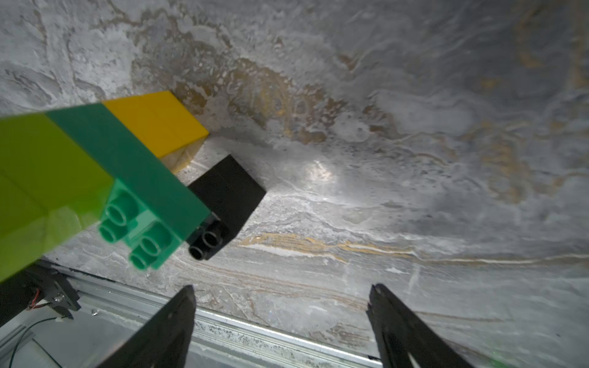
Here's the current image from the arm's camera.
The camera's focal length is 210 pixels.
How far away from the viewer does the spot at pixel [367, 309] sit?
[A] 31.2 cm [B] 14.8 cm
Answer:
B
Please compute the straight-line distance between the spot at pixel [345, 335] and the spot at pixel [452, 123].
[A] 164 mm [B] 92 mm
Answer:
A
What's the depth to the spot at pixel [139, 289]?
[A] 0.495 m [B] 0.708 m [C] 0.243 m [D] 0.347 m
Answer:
C
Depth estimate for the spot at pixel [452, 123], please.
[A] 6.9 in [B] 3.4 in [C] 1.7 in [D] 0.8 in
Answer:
B
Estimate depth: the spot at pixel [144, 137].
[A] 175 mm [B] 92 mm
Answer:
B
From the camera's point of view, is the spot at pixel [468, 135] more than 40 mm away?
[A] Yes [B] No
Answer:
A
